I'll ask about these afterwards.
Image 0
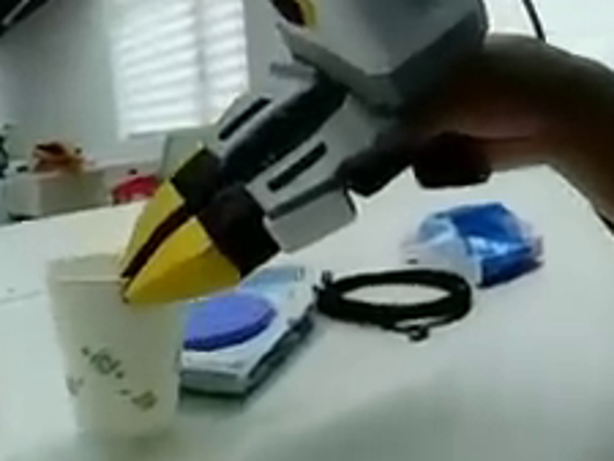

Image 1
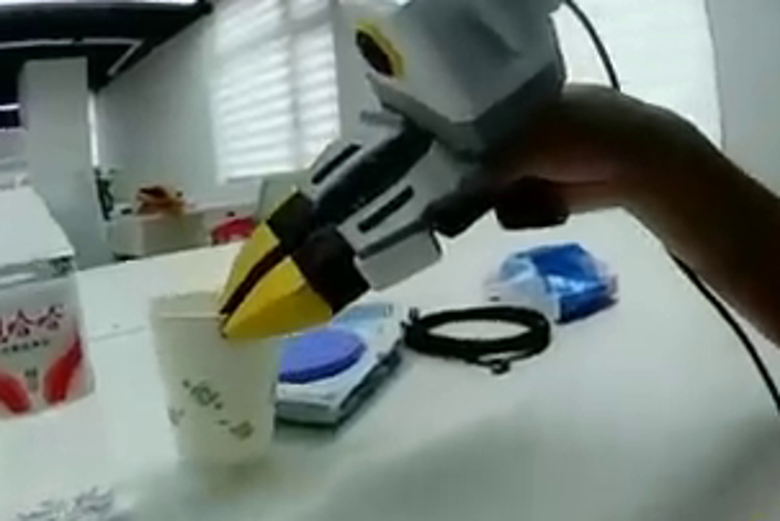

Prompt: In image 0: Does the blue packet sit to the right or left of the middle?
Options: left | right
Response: right

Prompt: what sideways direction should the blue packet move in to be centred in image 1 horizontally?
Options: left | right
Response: left

